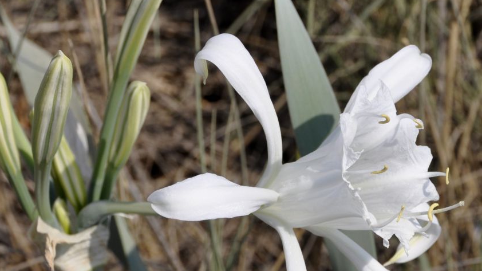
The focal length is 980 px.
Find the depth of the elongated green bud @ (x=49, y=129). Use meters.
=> 0.25 meters.
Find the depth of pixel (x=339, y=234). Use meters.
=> 0.27 meters.
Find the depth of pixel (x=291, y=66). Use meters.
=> 0.29 meters.
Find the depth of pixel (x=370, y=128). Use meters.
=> 0.26 meters.
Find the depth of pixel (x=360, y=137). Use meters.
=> 0.26 meters.
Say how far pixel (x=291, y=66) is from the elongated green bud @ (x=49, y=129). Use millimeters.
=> 82 millimeters.
